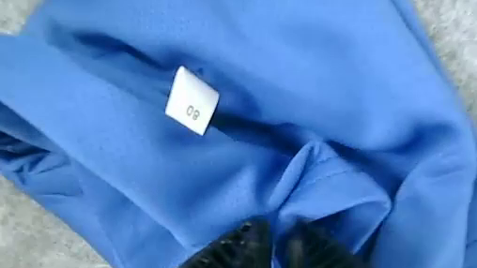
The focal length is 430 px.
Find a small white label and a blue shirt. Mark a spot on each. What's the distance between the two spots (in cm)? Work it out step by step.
Small white label: at (191, 100), depth ≈ 11.7 cm
Blue shirt: at (310, 78), depth ≈ 11.9 cm
Difference in the image plane ≈ 3.3 cm
Depth difference = 11.9 - 11.7 = 0.2 cm
Straight-line distance = √(difference in the image plane² + depth difference²) = √(3.3² + 0.2²) = 3.3 cm
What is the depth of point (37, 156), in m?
0.136
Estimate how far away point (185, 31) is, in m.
0.112
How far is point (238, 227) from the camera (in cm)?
12.6
